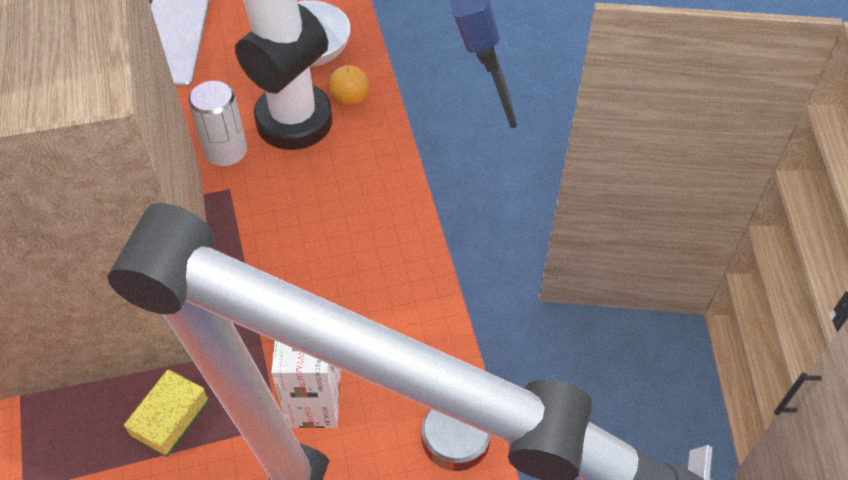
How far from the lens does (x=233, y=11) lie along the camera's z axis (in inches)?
62.94

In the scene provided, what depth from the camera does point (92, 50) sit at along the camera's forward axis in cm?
88.6

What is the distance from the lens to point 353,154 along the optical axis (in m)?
1.408

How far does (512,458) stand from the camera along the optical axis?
0.686 meters

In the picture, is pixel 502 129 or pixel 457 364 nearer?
pixel 457 364

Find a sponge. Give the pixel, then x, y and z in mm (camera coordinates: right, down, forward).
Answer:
(166,413), at (-314, 211, 1118)

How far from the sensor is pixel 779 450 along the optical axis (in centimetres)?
162.3

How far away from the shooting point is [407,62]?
8.395 ft

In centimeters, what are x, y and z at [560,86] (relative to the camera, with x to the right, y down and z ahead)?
(37.2, -41.9, 250.5)

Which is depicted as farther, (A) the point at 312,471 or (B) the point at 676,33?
(B) the point at 676,33

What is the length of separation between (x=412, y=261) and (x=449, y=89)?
1286 millimetres

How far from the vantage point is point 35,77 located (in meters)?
0.864

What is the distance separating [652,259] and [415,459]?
969 mm

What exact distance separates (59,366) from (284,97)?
0.490m

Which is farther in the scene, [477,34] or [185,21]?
[185,21]

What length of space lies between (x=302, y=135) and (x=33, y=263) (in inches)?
20.11

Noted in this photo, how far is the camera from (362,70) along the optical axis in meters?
1.514

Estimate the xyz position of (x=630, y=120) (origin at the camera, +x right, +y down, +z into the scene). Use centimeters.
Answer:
(36.0, -20.8, 159.9)
